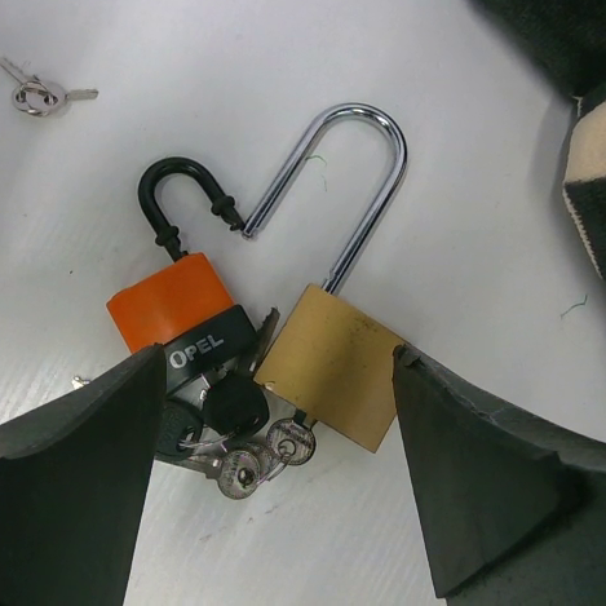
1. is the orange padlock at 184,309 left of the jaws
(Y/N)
Y.
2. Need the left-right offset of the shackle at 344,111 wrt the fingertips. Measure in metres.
0.028m right, approximately.
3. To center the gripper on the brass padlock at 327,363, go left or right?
Easy: right.
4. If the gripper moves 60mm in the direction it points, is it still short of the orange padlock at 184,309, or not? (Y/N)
N.
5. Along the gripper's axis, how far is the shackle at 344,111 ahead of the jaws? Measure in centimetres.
Looks like 11.9cm.
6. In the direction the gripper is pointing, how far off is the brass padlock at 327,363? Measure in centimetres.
Approximately 2.1cm.
